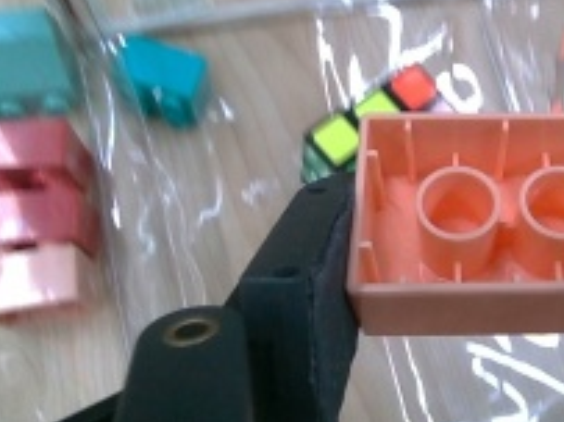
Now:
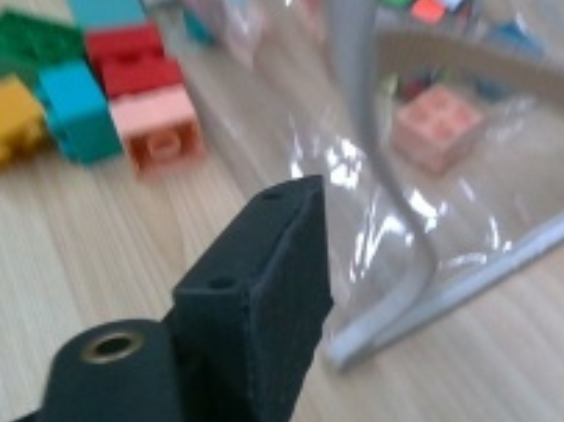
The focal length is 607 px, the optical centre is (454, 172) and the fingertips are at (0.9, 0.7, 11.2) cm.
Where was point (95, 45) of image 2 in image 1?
out of view
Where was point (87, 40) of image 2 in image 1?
out of view
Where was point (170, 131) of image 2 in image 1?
[42, 308]
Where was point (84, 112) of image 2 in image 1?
out of view
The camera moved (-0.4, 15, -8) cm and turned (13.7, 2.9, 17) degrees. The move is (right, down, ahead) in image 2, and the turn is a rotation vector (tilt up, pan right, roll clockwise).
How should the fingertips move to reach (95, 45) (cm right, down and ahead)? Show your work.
Match in image 1: out of view, so can't triangulate
Depth ≈ 27.5 cm
Right of the camera = (x − centre x) × depth ÷ focal length = (95 − 454) × 27.5 ÷ 607 = -16.3 cm
Down from the camera = (y − centre y) × depth ÷ focal length = (45 − 172) × 27.5 ÷ 607 = -5.8 cm
From the fingertips = (right, down, depth) − fingertips = (-16.3, -5.8, 27.5) − (0.9, 0.7, 11.2) = (-17.2, -6.5, 16.3) cm
Would closing now pinch that exact spot? no
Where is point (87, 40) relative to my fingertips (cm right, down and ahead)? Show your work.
Match in image 1: out of view, so can't triangulate
Depth ≈ 27.5 cm
Right of the camera ≈ -16.8 cm
Down from the camera ≈ -6.0 cm
From the fingertips = (right, down, depth) − fingertips = (-16.8, -6.0, 27.5) − (0.9, 0.7, 11.2) = (-17.7, -6.7, 16.3) cm
Would closing now pinch that exact spot? no
